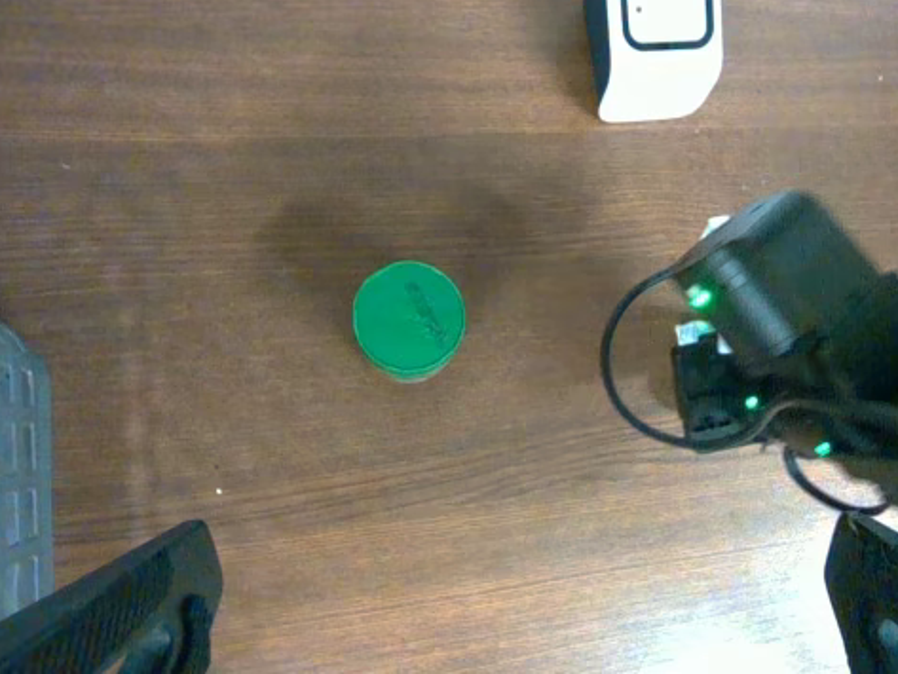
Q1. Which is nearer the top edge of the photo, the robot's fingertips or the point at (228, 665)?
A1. the robot's fingertips

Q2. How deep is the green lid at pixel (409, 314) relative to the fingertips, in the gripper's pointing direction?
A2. 260 mm

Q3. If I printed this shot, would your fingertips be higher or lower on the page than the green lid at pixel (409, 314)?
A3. lower

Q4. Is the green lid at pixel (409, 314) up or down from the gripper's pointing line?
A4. down

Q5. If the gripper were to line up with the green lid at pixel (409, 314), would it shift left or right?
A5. left

